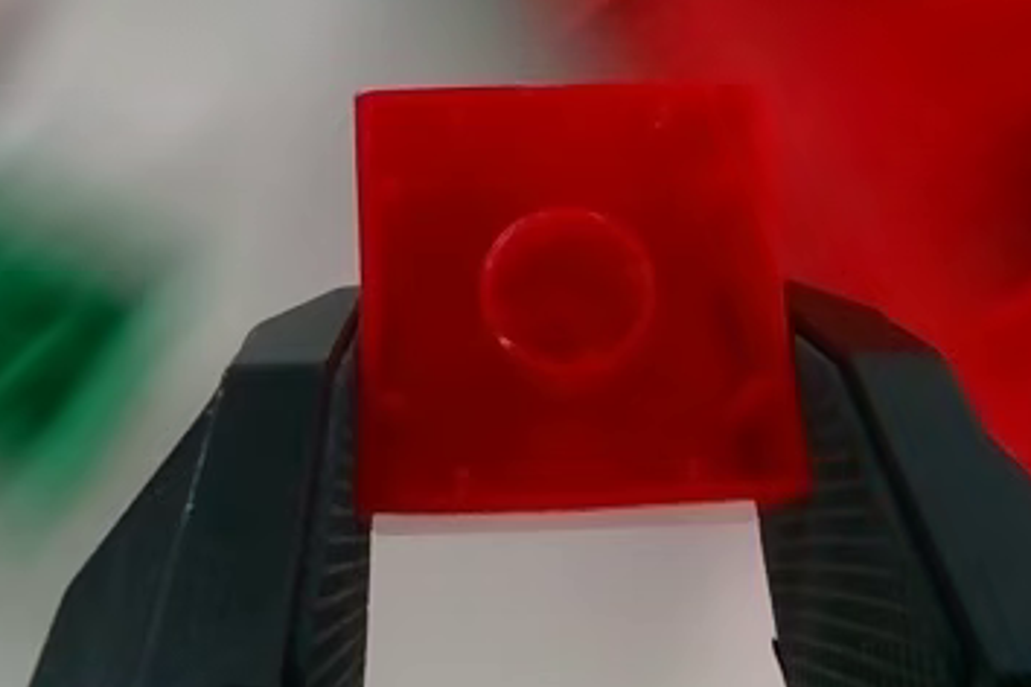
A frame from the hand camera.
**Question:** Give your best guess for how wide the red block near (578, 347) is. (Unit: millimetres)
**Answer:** The red block near (578, 347): about 31 mm.

